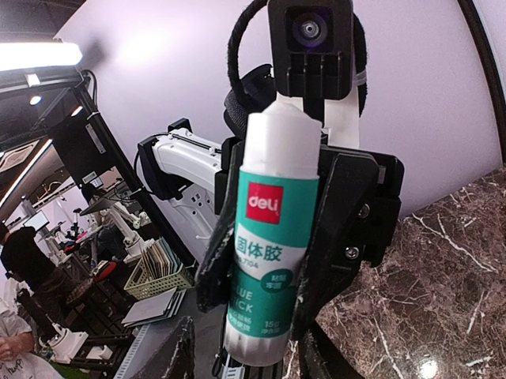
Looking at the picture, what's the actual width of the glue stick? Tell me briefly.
22 millimetres or so.
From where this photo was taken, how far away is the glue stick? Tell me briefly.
Somewhere near 71 millimetres.
